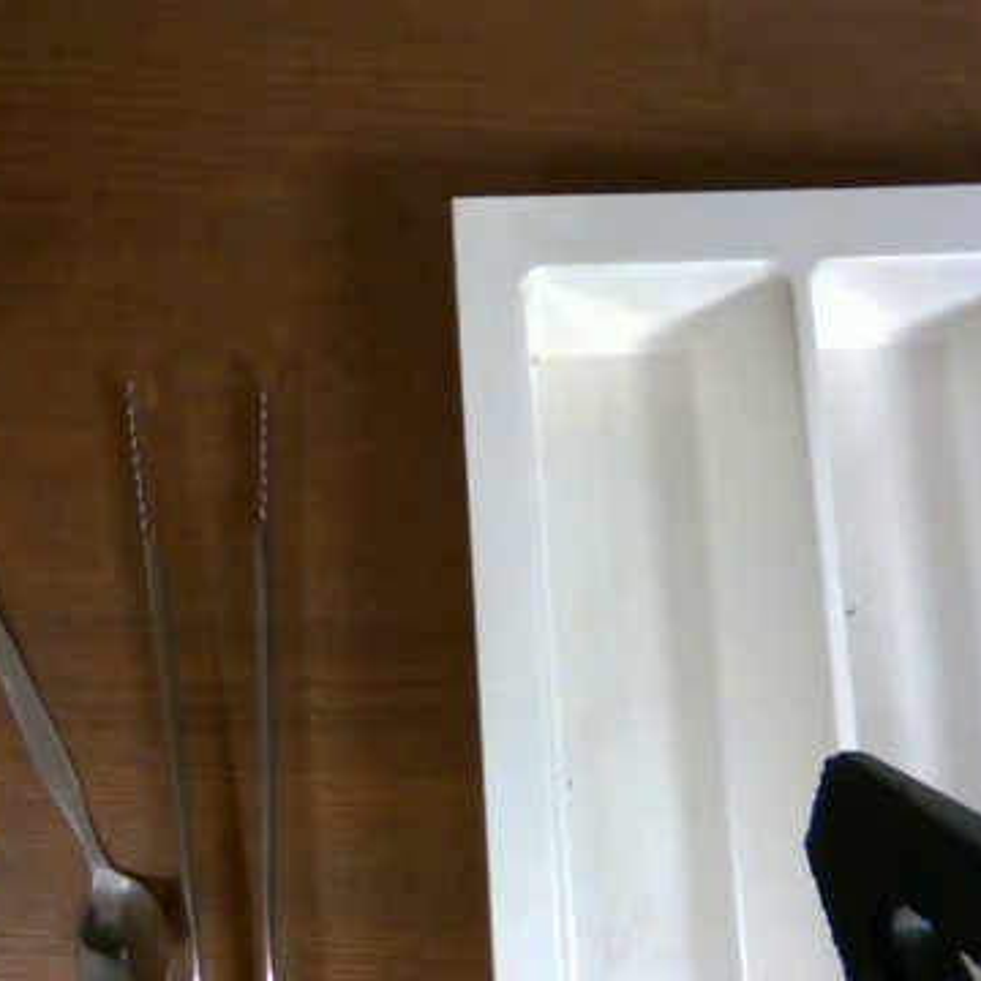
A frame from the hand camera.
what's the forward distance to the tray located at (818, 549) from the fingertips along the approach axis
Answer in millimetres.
128 mm ahead.
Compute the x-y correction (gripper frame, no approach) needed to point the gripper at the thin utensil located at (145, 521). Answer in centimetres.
Aligning the claw with the thin utensil located at (145, 521) in the gripper's own frame takes 7.8 cm left and 5.5 cm down.
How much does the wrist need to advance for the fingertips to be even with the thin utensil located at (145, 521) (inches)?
It's 6.7 in.
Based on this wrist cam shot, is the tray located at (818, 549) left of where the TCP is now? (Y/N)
N
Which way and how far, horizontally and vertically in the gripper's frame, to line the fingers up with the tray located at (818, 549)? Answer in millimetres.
To center the tray located at (818, 549) on the tool axis, the gripper moves 108 mm right and 41 mm down.
